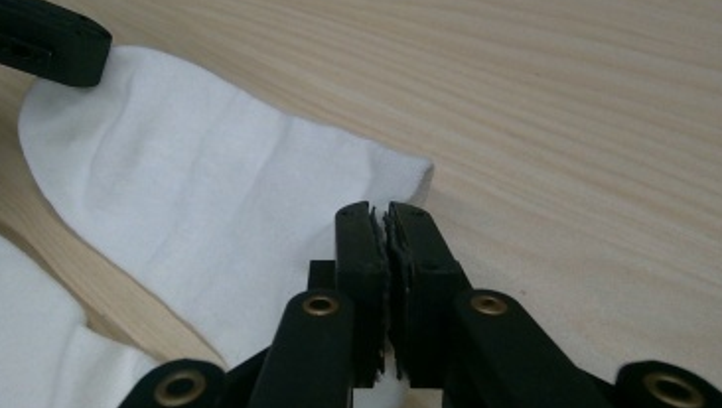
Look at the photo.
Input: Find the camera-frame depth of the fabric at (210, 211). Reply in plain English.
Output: In this image, the depth of the fabric at (210, 211) is roughly 158 mm.
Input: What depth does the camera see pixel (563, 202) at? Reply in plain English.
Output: Pixel (563, 202) is at a depth of 154 mm.
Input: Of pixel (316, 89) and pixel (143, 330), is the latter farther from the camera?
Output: No.
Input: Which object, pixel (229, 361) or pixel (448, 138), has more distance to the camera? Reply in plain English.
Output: Between pixel (229, 361) and pixel (448, 138), the one lying at greater depth is pixel (448, 138).
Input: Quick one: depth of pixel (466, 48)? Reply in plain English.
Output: From the lens, pixel (466, 48) is about 198 mm away.
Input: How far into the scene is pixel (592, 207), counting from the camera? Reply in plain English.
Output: Pixel (592, 207) has a depth from the camera of 152 mm.
